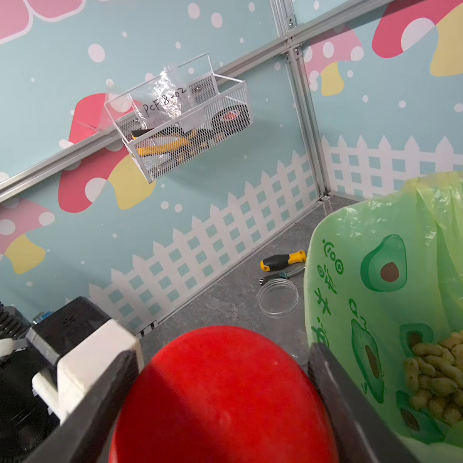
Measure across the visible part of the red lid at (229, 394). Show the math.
Real size: about 5.9 cm
Endpoints: (129, 394), (316, 394)
Apparent size = 316 - 129 = 187 px
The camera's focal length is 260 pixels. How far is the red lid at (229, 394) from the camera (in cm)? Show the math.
Distance from the camera = focal length * real size / apparent size = 260 * 5.9 / 187 = 8.2 cm
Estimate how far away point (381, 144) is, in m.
0.621
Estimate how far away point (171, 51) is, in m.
0.582
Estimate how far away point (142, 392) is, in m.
0.082
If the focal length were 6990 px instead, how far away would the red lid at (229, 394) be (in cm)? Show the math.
Distance from the camera = focal length * real size / apparent size = 6990 * 5.9 / 187 = 220.5 cm
